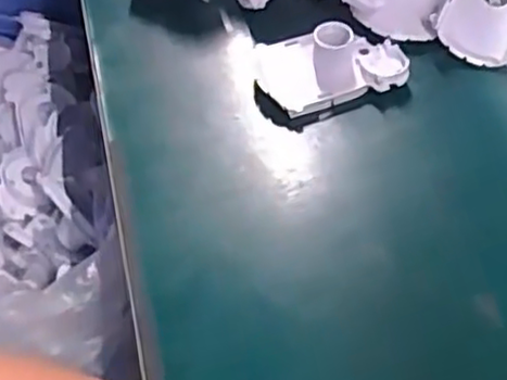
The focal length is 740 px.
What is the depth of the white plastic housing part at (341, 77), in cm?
51.6
